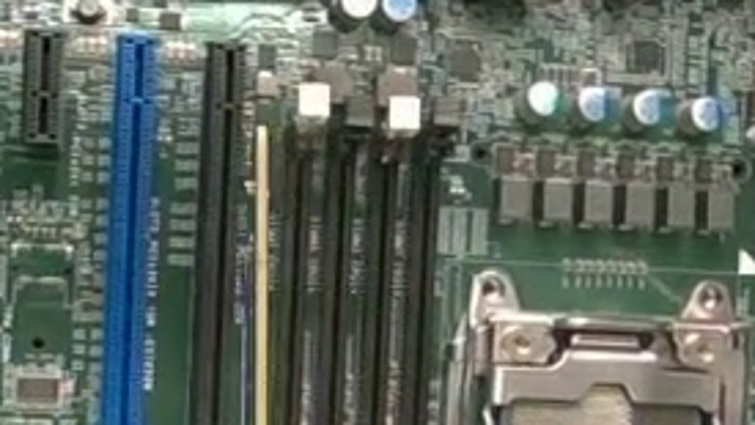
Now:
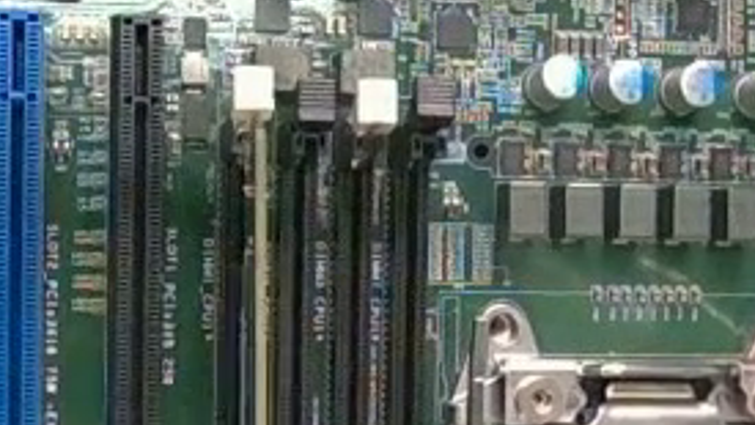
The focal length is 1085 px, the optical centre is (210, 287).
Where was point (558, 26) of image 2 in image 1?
[543, 59]
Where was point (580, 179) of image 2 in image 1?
[555, 176]
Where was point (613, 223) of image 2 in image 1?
[580, 211]
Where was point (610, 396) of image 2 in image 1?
[574, 343]
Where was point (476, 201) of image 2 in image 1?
[476, 191]
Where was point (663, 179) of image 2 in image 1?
[619, 179]
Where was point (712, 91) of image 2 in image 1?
[657, 113]
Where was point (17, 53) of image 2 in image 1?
[138, 69]
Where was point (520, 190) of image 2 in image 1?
[509, 184]
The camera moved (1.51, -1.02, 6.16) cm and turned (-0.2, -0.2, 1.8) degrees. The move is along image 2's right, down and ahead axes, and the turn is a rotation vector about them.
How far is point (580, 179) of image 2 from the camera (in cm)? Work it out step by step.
In image 1: (555, 176)
Lens distortion: small
Corrected for the turn = (555, 176) rotated by (0.2, 0.2, -1.8) degrees = (556, 161)
Shift in x = 556 - 580 = -24 px
Pixels from centre = 556 - 210 = 346 px
Depth = (focal length · move right - pixels from centre · move ahead) / shift = (1085 · 1.51 - 346 · 6.16) / (-24) = (1638.35 - 2131.36) / (-24) = -493.01 / (-24) = 20.5 cm
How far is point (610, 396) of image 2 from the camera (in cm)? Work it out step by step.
In image 1: (574, 343)
Lens distortion: small
Corrected for the turn = (574, 343) rotated by (0.2, 0.2, -1.8) degrees = (580, 328)
Shift in y = 328 - 396 = -68 px
Pixels from centre = 328 - 287 = 41 px
Depth = (focal length · move down - pixels from centre · move ahead) / shift = (1085 · (-1.02) - 41 · 6.16) / (-68) = (-1106.7 - 252.56) / (-68) = -1359.26 / (-68) = 20.0 cm
